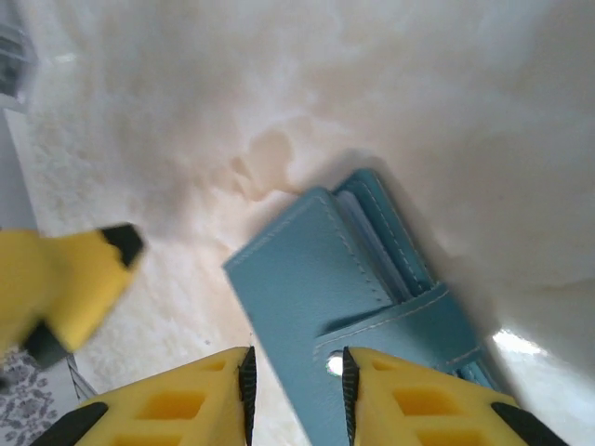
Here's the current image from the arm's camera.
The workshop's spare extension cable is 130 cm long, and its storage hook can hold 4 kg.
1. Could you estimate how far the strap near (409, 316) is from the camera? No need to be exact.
0.10 meters.
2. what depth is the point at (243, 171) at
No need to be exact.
0.16 meters.
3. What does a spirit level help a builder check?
It helps a builder check whether a surface is perfectly horizontal or vertical.
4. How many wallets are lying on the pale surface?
One
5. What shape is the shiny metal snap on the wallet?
Round
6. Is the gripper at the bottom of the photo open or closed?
Open
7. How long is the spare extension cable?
The spare extension cable is 130 cm long.
